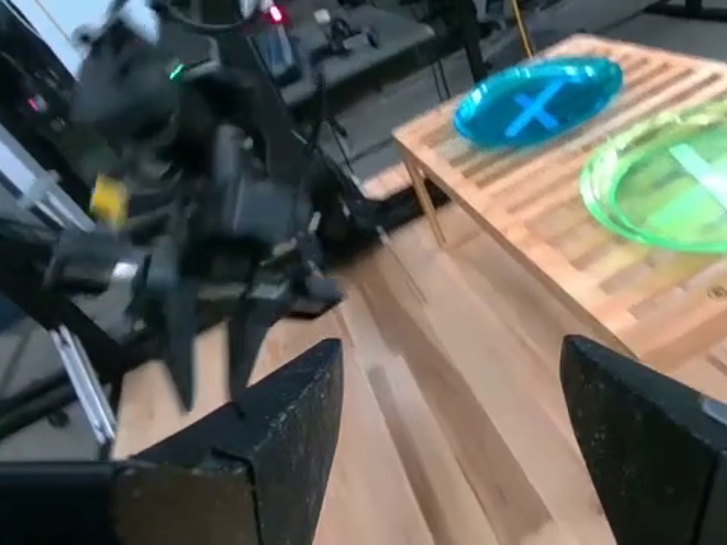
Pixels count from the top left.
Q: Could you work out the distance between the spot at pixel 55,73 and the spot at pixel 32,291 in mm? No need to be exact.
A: 2954
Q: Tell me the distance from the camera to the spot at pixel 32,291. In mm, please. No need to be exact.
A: 630
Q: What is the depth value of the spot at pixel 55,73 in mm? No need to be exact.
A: 2980
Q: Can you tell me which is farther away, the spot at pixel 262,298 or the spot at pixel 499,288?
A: spot at pixel 499,288
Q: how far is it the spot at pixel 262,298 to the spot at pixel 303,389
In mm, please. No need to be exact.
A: 257
